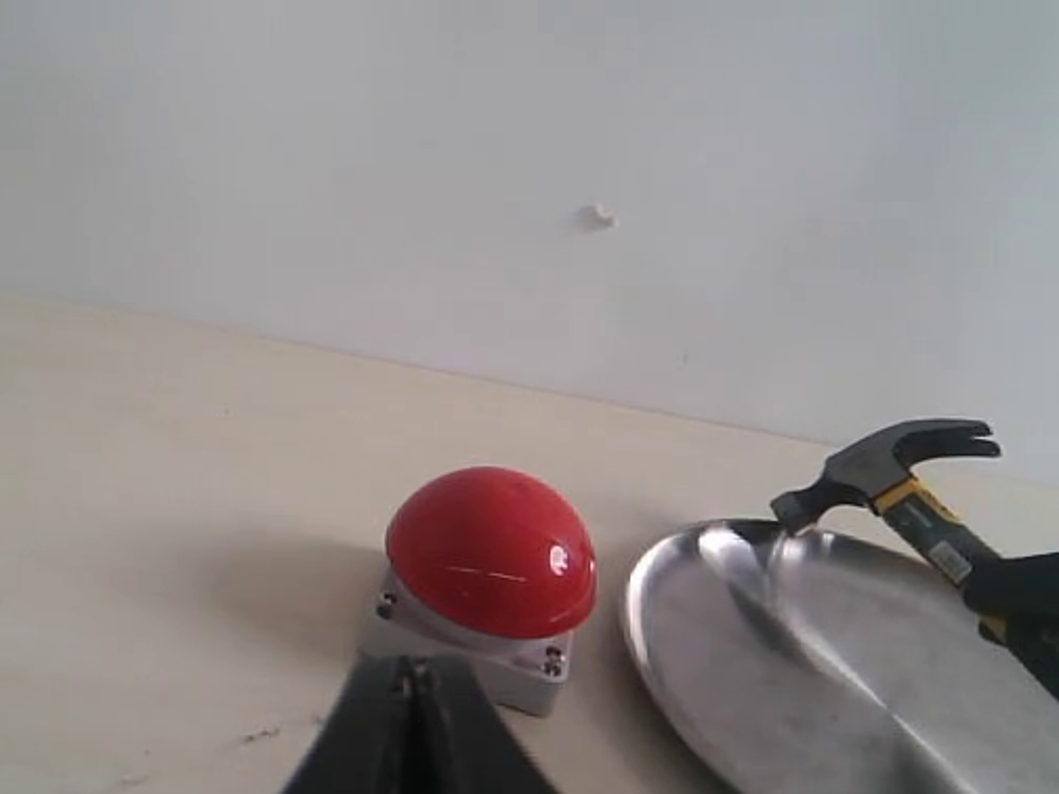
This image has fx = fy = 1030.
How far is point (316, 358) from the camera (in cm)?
66.9
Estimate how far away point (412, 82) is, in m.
0.580
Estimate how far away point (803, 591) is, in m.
0.530
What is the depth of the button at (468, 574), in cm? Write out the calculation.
True size ≈ 7.9 cm
Endpoints: (385, 546), (589, 616)
Size in pixels = √((589 − 385)² + (616 − 546)²) = 216 px
Depth = focal length × true size / size in pixels = 1030 × 7.9 / 216 = 37.7 cm
